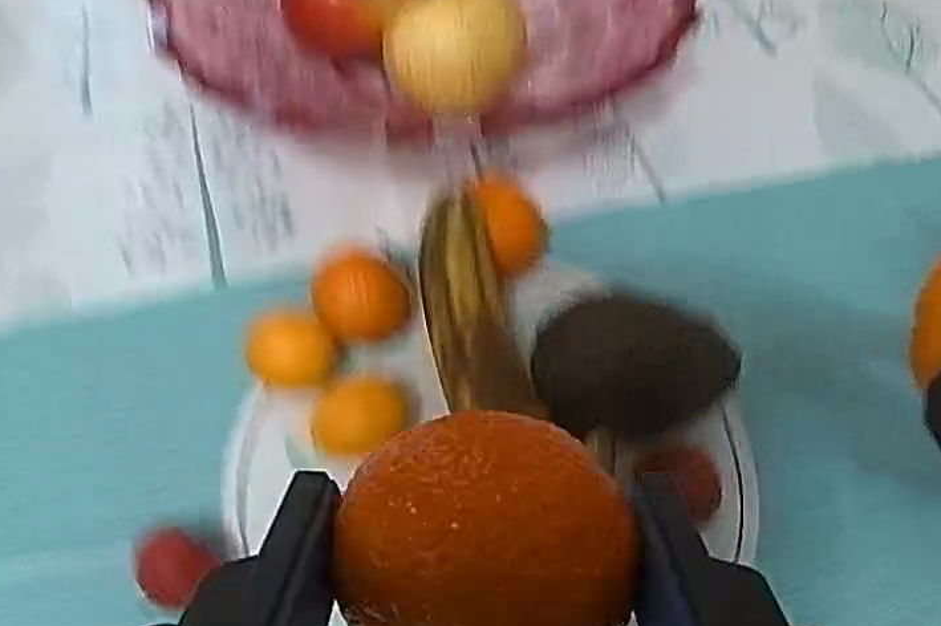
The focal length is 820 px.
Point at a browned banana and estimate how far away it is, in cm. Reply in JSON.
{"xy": [462, 307], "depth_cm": 29.9}
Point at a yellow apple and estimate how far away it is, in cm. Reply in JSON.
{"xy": [455, 41], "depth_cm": 35.1}
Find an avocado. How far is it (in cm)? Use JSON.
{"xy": [628, 366], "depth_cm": 28.0}
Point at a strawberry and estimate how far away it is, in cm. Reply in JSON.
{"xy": [173, 565], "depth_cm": 25.2}
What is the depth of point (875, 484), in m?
0.303
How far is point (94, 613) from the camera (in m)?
0.265
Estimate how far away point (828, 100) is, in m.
0.426
